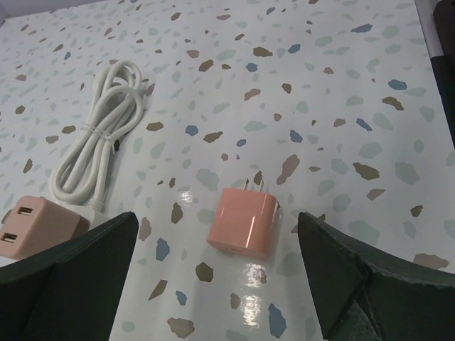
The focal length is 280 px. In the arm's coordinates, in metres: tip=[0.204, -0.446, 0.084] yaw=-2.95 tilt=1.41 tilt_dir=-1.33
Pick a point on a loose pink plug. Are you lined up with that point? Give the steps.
Loose pink plug: pixel (242, 222)
Going straight down, the gripper lands at: (237, 243)
Gap right in the picture ~ 0.004 m
Gap up in the picture ~ 0.015 m
Picture right, in the arm's axes = (cos(yaw), sin(yaw)) = (cos(-2.95), sin(-2.95)) = (-0.982, -0.190)
Picture up, in the arm's axes = (-sin(yaw), cos(yaw)) = (0.190, -0.982)
Move = gap right * picture right + gap up * picture up = 0.004 * (-0.982, -0.190) + 0.015 * (0.190, -0.982) = (-0.001, -0.015) m
New position = tip + move = (0.204, -0.446) + (-0.001, -0.015) = (0.203, -0.461) m
Distance to move = sqrt((-0.001)**2 + (-0.015)**2) = 0.015 m
Lined up (within 0.02 m)? 0.015 < 0.02, so yes
